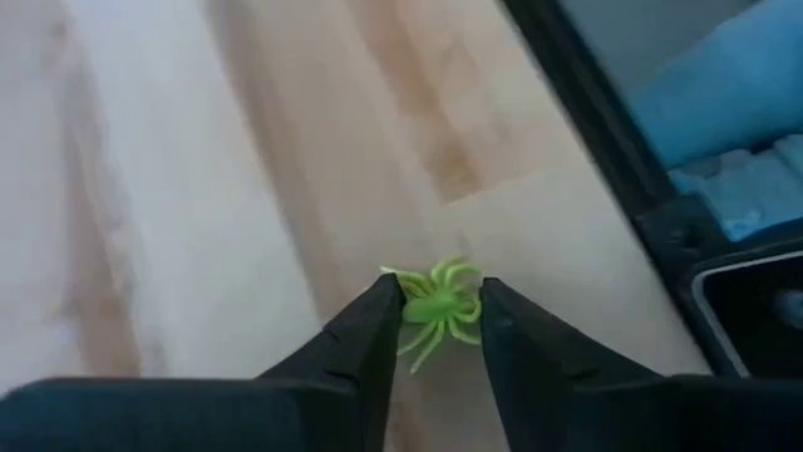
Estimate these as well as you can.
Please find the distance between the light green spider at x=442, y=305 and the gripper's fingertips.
0.002m.
